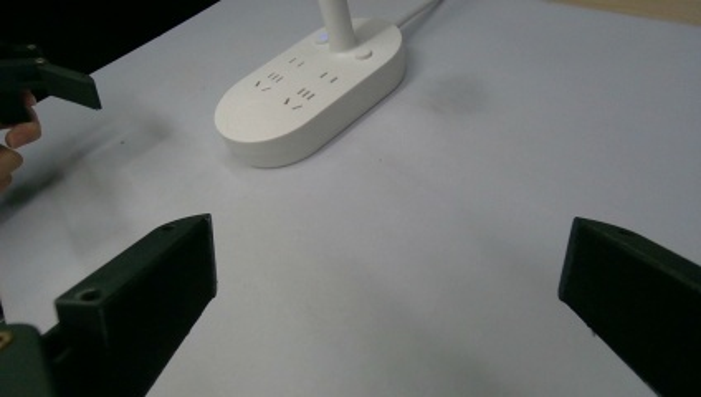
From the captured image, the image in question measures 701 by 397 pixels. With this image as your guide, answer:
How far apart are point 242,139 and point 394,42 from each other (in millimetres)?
151

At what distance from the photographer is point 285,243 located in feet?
0.783

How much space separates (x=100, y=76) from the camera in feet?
1.505

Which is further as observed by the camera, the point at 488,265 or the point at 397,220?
the point at 397,220

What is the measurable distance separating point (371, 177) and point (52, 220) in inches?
10.85

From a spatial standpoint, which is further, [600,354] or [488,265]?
[488,265]

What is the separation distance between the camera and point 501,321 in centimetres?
18.0

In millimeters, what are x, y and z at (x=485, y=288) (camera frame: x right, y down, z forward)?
(72, 48, 192)

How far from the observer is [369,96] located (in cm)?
29.1

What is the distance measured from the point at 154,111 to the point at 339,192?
249mm

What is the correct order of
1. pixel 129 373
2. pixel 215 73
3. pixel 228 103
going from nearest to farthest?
pixel 129 373
pixel 228 103
pixel 215 73

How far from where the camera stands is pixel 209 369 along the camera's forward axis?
0.653 ft

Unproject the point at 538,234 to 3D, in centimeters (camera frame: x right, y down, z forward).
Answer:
(10.7, 2.0, 20.4)

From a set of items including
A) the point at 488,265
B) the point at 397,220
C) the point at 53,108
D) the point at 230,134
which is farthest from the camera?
the point at 53,108

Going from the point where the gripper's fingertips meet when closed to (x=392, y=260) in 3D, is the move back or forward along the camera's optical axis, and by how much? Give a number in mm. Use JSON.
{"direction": "forward", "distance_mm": 102}

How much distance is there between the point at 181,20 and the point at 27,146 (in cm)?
30.1

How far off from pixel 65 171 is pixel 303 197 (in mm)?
258

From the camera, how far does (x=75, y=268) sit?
26.6 centimetres

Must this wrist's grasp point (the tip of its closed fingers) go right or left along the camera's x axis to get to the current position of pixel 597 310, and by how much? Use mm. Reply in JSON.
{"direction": "right", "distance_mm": 47}

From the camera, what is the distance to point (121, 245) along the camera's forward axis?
0.884 feet

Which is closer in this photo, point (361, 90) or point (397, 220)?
point (397, 220)

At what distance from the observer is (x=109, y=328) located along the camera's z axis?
59 millimetres

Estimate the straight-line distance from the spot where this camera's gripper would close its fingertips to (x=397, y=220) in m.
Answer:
0.120

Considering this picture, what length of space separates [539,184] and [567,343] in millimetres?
96

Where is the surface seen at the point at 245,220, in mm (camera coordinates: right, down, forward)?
(-75, 16, 258)

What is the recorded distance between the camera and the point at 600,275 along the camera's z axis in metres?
0.079

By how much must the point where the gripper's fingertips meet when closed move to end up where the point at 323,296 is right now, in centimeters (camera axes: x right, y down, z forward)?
(-2.4, 5.1, 9.8)
